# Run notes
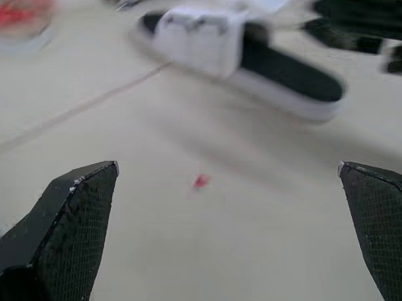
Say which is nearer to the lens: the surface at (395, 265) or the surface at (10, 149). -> the surface at (395, 265)
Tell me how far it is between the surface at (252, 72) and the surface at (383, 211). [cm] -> ~29.1cm
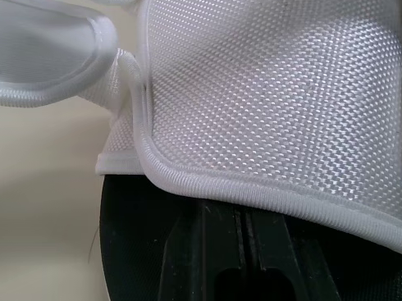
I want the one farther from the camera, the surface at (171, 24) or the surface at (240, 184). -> the surface at (171, 24)
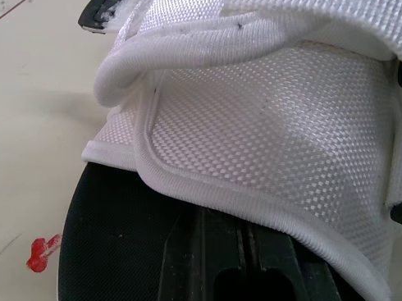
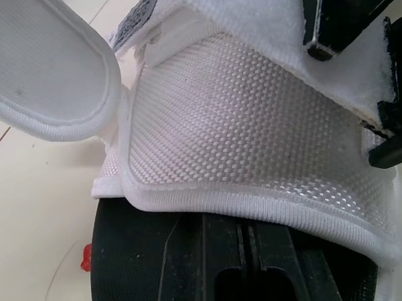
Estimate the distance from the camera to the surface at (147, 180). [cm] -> ~8.5cm
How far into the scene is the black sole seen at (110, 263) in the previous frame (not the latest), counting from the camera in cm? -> ~8.9cm
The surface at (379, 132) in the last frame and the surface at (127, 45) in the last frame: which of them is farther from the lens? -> the surface at (127, 45) in the last frame
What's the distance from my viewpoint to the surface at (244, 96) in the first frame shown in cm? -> ~36.2cm
